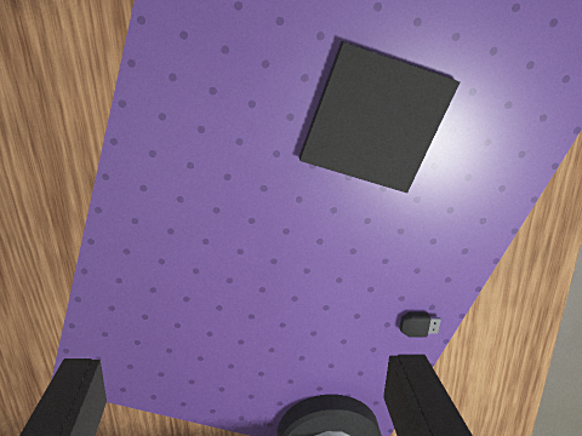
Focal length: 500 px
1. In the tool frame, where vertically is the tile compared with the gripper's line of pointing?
1.9 centimetres up
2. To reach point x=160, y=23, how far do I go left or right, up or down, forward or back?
4.9 centimetres left, then 7.4 centimetres up, then 22.0 centimetres forward
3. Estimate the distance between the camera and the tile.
31.3 centimetres
